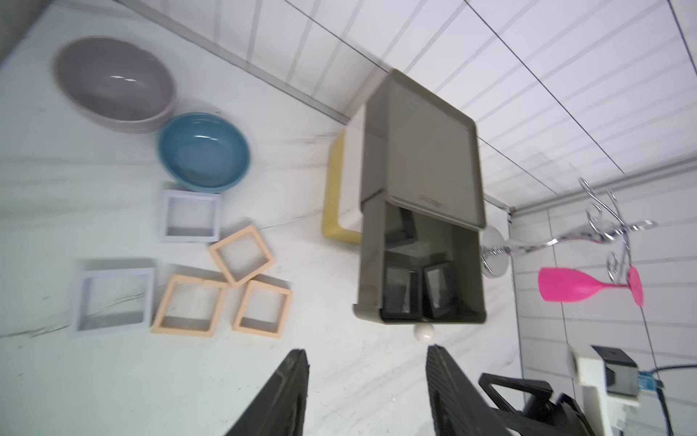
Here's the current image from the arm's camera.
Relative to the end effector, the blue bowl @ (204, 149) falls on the left.
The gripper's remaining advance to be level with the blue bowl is 33.2 cm.
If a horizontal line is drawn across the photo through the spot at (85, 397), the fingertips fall above it.
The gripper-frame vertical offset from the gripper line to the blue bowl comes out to 0.5 cm up.
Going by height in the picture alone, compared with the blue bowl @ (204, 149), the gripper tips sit lower.
